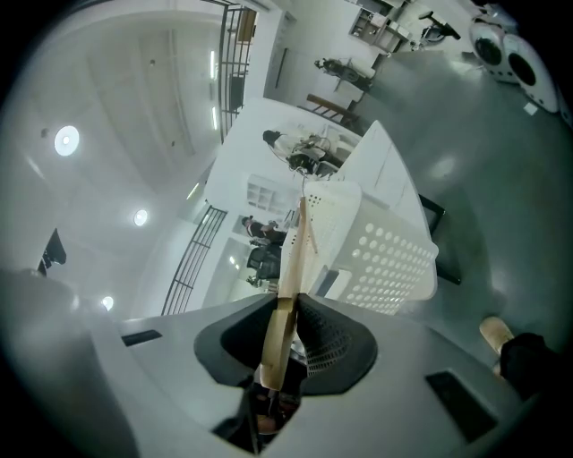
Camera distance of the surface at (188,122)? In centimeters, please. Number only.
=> 383
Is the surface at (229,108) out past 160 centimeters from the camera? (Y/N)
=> Y
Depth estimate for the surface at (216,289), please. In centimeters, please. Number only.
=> 384
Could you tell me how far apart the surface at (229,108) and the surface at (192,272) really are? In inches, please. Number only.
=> 199
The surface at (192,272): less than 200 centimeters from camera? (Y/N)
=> N
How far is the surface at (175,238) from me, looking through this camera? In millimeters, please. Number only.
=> 3942
